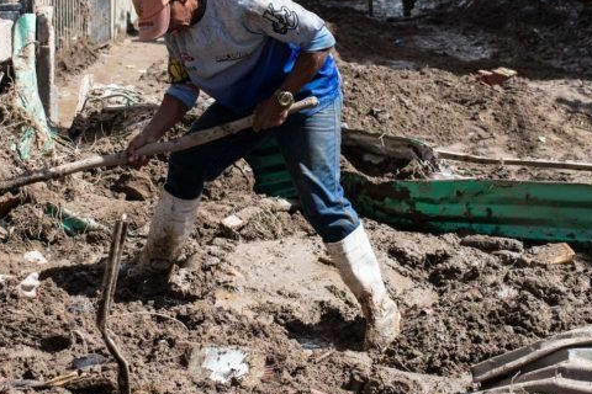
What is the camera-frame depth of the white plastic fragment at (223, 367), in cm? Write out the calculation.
Opposite edges: (188, 365), (250, 365)
Real span parallel to the image plane ≈ 24.6 cm
Span in pixels = 250 − 188 = 62 px
Focal length ≈ 1240 px
Distance from the camera = focal length × real span / span in pixels = 1240 × 24.6 / 62 = 492.0 cm
